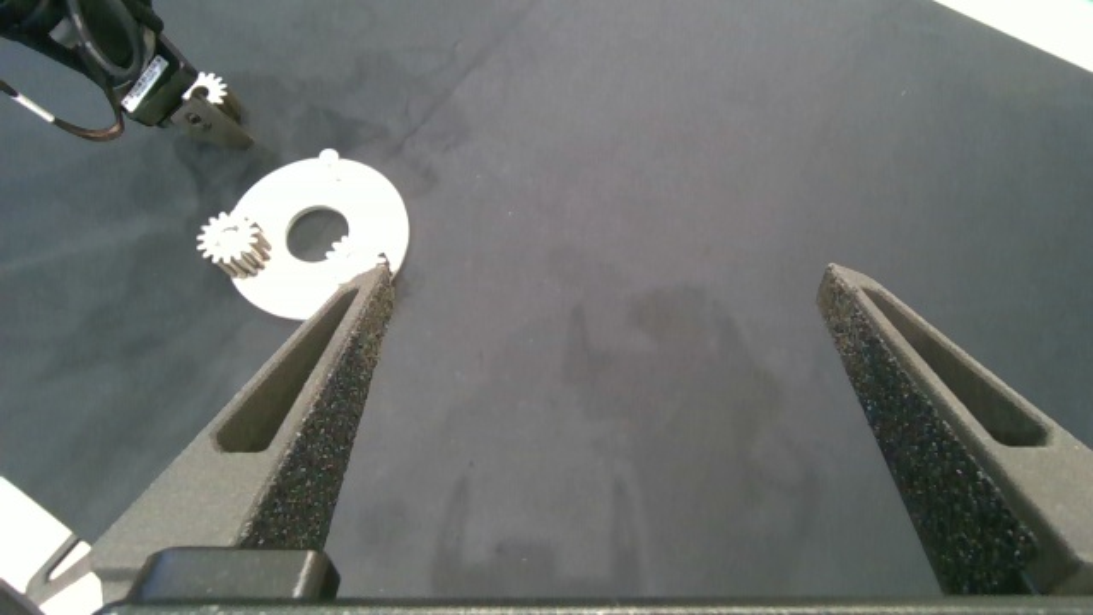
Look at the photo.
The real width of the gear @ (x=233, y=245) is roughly 5.0cm.
